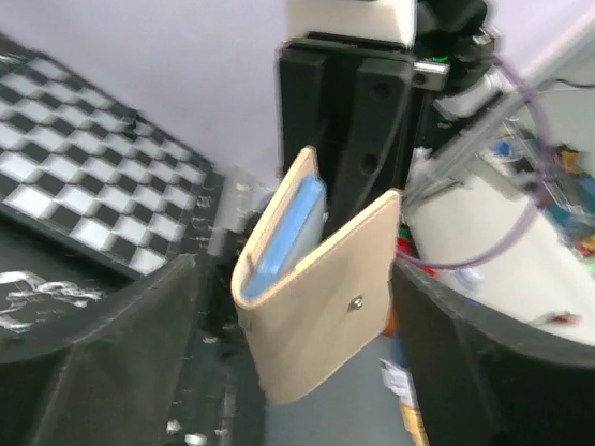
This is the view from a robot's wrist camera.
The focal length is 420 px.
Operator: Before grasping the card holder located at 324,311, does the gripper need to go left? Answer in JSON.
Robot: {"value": false}
